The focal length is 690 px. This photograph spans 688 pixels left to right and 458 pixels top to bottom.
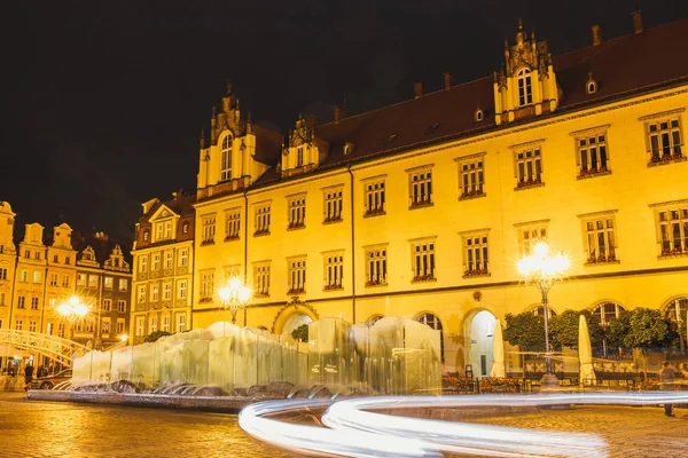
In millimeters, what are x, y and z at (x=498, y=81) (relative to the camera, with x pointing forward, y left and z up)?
(37500, -8348, 7976)

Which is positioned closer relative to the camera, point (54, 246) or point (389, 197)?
point (389, 197)

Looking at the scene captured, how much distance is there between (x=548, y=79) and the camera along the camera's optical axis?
35.6m

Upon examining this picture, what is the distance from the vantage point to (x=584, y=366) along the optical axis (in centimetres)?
2827

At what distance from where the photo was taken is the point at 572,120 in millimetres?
34375

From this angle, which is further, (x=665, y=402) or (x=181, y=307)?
(x=181, y=307)

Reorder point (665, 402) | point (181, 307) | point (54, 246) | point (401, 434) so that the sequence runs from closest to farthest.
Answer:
point (401, 434) → point (665, 402) → point (181, 307) → point (54, 246)

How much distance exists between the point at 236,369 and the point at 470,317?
14803 millimetres

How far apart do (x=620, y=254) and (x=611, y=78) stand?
371 inches

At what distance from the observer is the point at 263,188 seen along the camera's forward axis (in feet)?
157

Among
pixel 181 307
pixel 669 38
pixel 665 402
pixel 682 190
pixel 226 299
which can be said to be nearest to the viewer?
pixel 665 402

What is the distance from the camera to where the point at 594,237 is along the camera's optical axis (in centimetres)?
3291

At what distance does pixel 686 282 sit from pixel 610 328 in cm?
380

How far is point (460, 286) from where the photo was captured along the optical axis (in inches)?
1458

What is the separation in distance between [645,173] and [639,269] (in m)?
4.46

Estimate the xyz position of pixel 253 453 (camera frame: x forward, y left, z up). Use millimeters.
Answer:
(11539, 1499, -3753)

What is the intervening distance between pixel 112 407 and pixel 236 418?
7086 millimetres

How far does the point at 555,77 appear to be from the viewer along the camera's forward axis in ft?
119

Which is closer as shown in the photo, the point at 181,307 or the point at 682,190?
the point at 682,190

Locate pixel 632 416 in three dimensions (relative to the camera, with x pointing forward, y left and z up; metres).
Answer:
(20.00, -8.33, -5.41)

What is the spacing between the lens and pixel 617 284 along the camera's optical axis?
104ft

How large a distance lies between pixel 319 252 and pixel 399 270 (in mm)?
6395

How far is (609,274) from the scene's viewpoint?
32000mm
